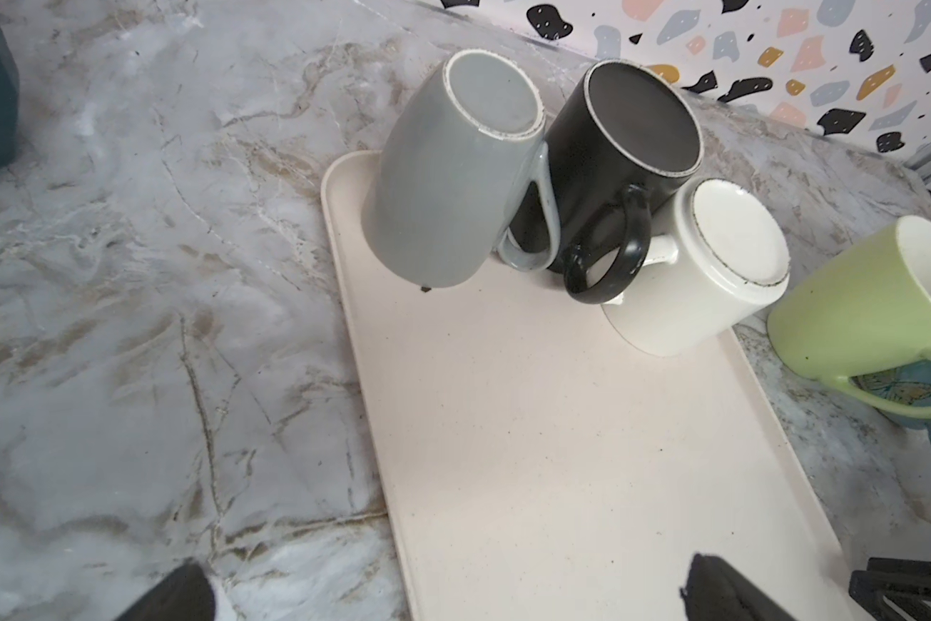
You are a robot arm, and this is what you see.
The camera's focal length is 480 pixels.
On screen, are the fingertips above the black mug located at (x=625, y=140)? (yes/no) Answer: no
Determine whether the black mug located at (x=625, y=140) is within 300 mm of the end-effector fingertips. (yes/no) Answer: yes
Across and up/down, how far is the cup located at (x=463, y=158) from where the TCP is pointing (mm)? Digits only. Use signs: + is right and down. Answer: [+5, -50]
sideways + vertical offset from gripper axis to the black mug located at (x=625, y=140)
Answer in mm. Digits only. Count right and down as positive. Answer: [+88, -52]
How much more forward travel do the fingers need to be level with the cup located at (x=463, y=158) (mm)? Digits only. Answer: 155
